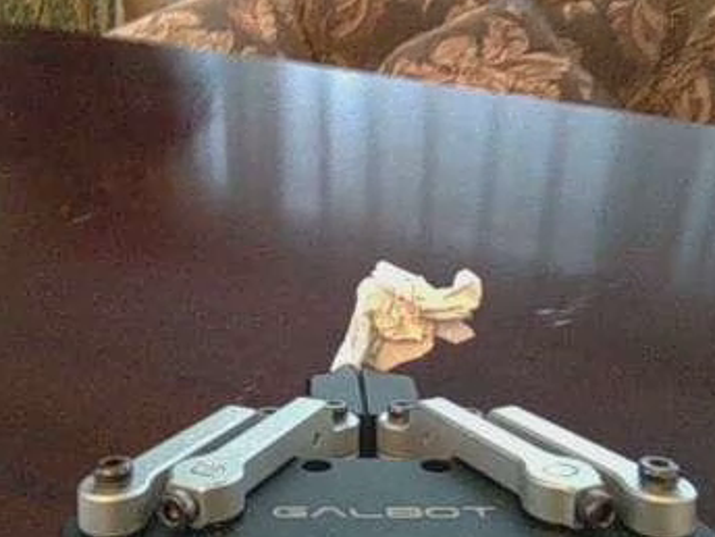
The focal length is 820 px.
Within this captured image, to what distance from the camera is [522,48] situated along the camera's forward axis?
136.0 centimetres

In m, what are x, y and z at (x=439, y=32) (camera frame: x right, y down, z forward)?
(0.148, -0.425, 1.441)

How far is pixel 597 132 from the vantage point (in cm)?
46.3

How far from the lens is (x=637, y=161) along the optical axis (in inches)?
17.10

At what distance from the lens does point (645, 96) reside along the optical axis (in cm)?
142.1

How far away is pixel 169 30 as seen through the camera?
1.344m

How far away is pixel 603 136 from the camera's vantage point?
46.1 cm

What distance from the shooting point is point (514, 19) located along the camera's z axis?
1403mm

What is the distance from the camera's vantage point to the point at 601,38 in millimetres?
1423

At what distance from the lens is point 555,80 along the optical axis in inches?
51.84
